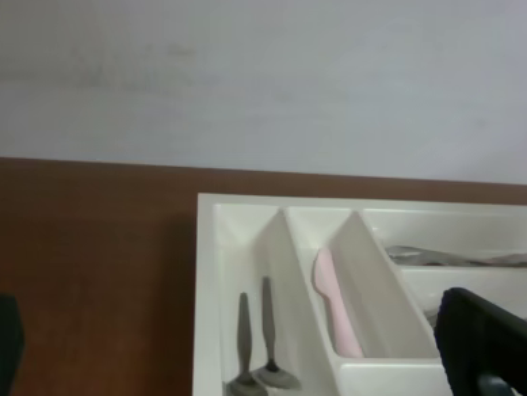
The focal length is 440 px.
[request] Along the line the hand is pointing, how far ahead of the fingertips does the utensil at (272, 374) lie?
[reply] 15.1 centimetres or so.
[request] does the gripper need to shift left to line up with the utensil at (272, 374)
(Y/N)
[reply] N
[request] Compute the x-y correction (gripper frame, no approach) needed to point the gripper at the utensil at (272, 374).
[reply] The gripper should go 3.0 centimetres right and 21.6 centimetres down.
